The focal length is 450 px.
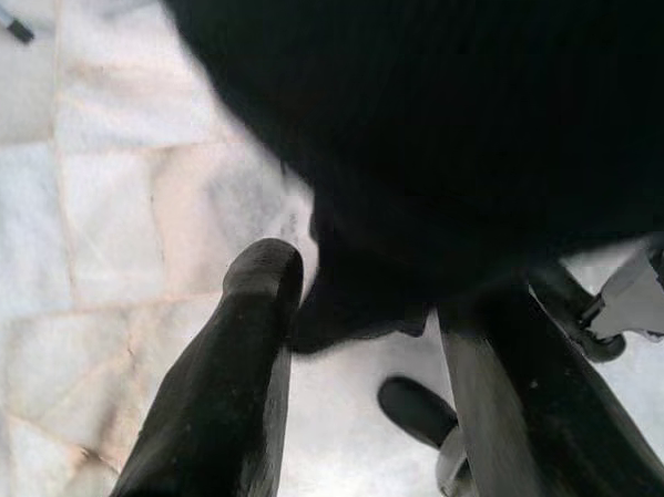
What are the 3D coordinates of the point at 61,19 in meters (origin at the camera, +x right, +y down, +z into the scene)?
(-0.467, -0.397, 0.771)

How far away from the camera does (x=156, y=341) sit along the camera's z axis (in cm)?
67.5

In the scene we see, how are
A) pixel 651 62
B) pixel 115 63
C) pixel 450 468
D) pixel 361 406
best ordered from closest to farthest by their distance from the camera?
pixel 651 62
pixel 450 468
pixel 361 406
pixel 115 63

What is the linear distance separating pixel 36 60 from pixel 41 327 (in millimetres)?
451

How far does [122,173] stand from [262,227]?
9.68 inches

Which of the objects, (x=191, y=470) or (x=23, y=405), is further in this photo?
(x=23, y=405)

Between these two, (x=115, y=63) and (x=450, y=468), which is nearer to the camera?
(x=450, y=468)

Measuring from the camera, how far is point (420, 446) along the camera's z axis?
64.8 centimetres

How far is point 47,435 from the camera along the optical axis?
656 mm

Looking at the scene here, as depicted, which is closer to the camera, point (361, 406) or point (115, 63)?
point (361, 406)

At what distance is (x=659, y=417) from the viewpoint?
2.149ft

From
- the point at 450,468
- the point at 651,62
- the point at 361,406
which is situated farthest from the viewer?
the point at 361,406

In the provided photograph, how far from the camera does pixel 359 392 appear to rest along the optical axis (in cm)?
66.1

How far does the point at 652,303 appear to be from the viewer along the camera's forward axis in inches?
17.19

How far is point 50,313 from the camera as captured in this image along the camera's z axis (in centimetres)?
68.4

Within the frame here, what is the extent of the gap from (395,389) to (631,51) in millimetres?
623

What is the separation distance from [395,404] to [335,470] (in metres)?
0.13

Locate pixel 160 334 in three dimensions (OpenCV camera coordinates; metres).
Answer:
(-0.260, 0.132, 0.677)

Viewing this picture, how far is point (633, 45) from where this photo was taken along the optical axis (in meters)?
0.07

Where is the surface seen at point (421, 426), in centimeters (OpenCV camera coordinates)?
(12.7, 25.1, 62.4)

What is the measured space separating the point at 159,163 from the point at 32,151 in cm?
21.2

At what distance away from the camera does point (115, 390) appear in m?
0.67

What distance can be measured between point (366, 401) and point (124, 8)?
77.2 cm
